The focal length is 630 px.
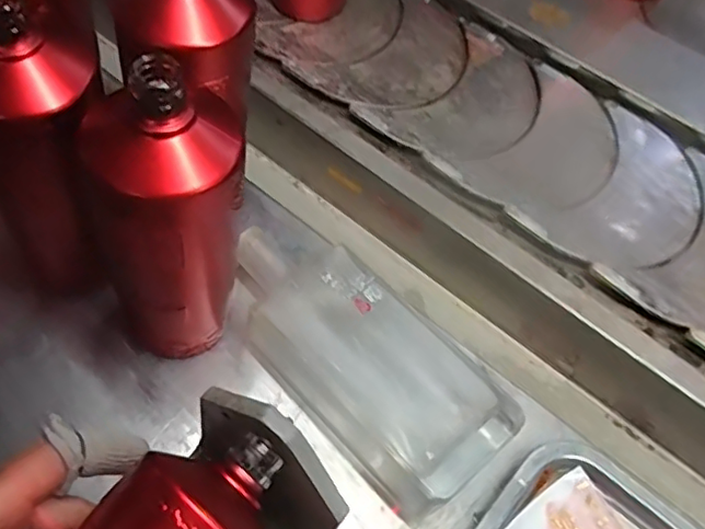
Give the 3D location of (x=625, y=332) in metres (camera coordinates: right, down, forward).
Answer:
(0.186, 0.049, 0.471)

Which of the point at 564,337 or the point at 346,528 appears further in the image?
the point at 564,337

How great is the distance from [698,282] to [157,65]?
434 millimetres

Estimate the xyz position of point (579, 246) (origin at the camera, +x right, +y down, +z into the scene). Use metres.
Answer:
(0.170, -0.011, 0.518)

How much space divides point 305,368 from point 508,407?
13.0 cm

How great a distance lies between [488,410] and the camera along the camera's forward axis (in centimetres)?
41.2

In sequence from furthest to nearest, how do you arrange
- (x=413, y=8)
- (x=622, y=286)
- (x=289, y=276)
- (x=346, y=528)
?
(x=413, y=8) → (x=622, y=286) → (x=289, y=276) → (x=346, y=528)

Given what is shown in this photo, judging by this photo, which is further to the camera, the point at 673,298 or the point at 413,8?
the point at 413,8

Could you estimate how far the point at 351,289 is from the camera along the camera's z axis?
43.8 centimetres

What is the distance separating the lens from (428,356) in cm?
42.3

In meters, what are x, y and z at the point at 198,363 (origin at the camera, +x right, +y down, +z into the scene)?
(-0.111, 0.071, 0.435)

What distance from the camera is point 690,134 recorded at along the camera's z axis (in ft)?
2.026

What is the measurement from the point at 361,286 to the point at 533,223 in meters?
0.156

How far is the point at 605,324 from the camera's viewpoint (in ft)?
1.547

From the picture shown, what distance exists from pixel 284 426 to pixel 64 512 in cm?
12.3

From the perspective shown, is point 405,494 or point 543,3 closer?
point 405,494

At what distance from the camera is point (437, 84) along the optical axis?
59.3 cm

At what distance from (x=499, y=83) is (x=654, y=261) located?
206 mm

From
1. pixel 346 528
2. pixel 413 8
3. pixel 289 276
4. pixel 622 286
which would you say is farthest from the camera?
pixel 413 8

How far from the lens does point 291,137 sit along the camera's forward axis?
0.549m

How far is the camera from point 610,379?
19.59 inches

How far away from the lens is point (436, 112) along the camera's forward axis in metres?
0.574

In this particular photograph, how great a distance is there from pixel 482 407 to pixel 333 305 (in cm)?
11.6
